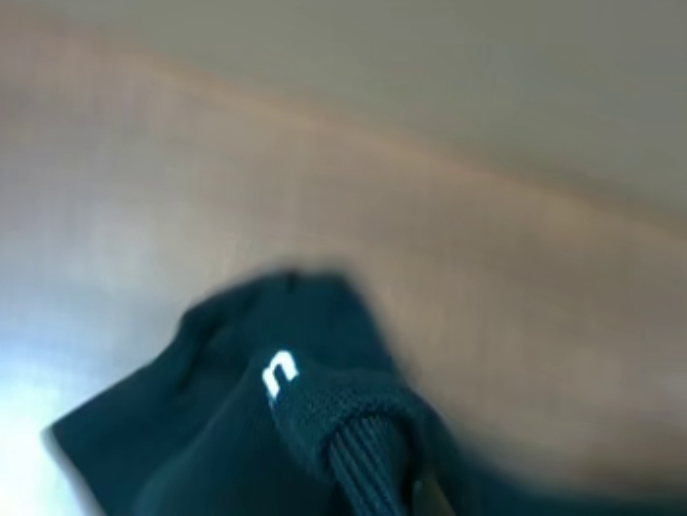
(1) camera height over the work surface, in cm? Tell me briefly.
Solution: The camera is at 40.7 centimetres.
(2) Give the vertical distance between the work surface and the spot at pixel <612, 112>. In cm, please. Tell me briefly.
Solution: Its height is 10.1 centimetres.
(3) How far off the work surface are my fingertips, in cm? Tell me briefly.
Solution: The tips are 30.9 centimetres up.
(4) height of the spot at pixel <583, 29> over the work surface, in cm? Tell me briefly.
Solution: It's 15.8 centimetres up.
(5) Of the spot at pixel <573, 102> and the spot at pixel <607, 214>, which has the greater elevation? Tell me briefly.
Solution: It's the spot at pixel <573, 102>.
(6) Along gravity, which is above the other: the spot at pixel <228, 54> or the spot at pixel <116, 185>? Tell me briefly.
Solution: The spot at pixel <228, 54> is higher.
